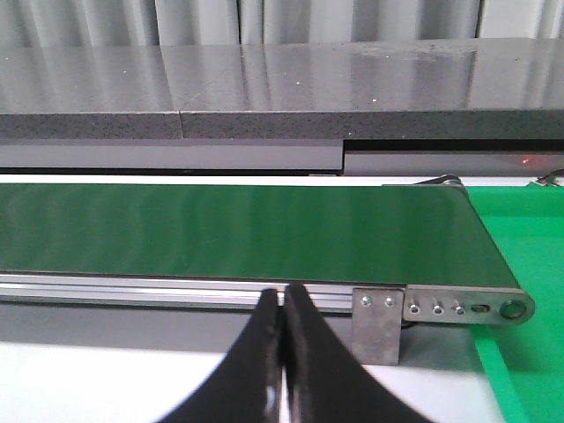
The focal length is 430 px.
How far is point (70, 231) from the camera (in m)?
0.367
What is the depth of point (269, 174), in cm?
62.8
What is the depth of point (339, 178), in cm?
60.7
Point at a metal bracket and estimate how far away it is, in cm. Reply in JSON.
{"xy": [376, 306], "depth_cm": 29.4}
